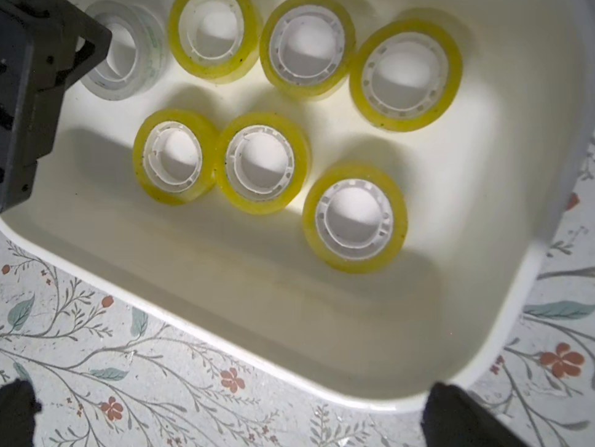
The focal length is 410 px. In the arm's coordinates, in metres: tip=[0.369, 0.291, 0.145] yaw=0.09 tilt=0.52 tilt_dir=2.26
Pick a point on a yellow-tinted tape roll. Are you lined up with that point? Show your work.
Yellow-tinted tape roll: pixel (356, 247)
Going straight down, the gripper lands at: (315, 264)
Error right in the picture ≈ 0.021 m
Error up in the picture ≈ 0.011 m
Picture right, in the arm's axes = (cos(yaw), sin(yaw)) = (cos(0.09), sin(0.09)) = (0.996, 0.090)
Picture up, in the arm's axes = (-sin(yaw), cos(yaw)) = (-0.090, 0.996)
Move = error right · picture right + error up · picture up = 0.021 · (0.996, 0.090) + 0.011 · (-0.090, 0.996) = (0.020, 0.013) m
New position = tip + move = (0.369, 0.291) + (0.020, 0.013) = (0.389, 0.304) m
Distance to move = √(0.020² + 0.013²) = 0.024 m
Lined up (within 0.02 m)? 0.024 ≥ 0.02, so no
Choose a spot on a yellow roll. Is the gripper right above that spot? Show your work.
Yellow roll: pixel (397, 106)
Going straight down, the gripper lands at: (315, 264)
Error right in the picture ≈ 0.039 m
Error up in the picture ≈ 0.075 m
Picture right, in the arm's axes = (cos(yaw), sin(yaw)) = (cos(0.09), sin(0.09)) = (0.996, 0.090)
Picture up, in the arm's axes = (-sin(yaw), cos(yaw)) = (-0.090, 0.996)
Move = error right · picture right + error up · picture up = 0.039 · (0.996, 0.090) + 0.075 · (-0.090, 0.996) = (0.032, 0.078) m
New position = tip + move = (0.369, 0.291) + (0.032, 0.078) = (0.401, 0.369) m
Distance to move = √(0.032² + 0.078²) = 0.084 m
Lined up (within 0.02 m)? 0.084 ≥ 0.02, so no
